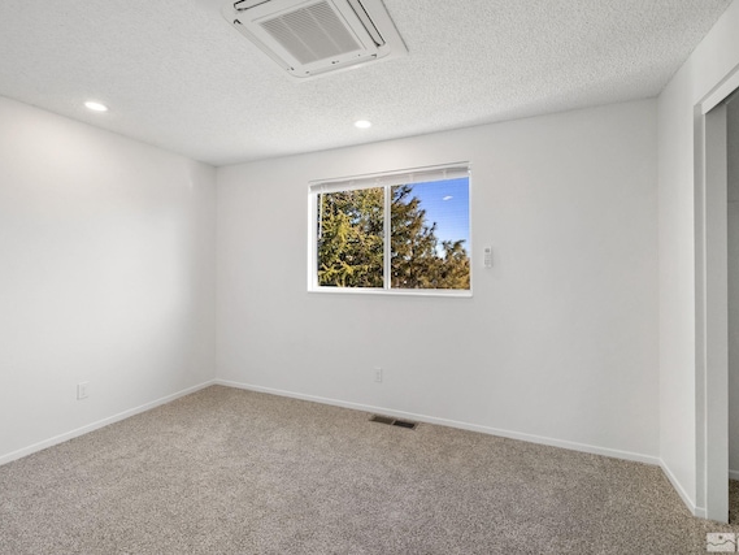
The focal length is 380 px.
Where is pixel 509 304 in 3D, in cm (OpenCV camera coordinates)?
(108, 21, 288)

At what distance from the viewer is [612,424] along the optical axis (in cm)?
259

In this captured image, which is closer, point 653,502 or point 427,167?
point 653,502

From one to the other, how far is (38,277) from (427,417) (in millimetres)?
3141

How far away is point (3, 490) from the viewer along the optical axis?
218 centimetres

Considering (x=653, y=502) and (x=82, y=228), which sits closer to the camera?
(x=653, y=502)

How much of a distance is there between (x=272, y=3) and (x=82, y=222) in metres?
2.42

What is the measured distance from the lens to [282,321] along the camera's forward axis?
3.83m

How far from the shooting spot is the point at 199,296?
4016mm

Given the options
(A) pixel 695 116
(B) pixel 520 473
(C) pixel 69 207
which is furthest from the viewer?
(C) pixel 69 207

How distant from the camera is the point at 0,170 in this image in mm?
2486

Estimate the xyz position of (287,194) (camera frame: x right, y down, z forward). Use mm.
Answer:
(-826, -840, 3801)

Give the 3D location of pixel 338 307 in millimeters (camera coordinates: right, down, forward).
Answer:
(-295, 285, 3569)

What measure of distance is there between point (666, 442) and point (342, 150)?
3.31m

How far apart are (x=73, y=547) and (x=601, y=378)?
10.4 ft

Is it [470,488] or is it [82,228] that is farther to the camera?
[82,228]

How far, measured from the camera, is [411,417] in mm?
3241

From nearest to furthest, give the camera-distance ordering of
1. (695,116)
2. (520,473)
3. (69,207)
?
1. (695,116)
2. (520,473)
3. (69,207)

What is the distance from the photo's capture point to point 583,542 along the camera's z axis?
1.77 metres

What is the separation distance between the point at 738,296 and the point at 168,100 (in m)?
3.81

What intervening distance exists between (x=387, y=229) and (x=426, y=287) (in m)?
0.65

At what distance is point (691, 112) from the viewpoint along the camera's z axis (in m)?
1.97

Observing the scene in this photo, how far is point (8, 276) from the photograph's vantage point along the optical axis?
2533 millimetres
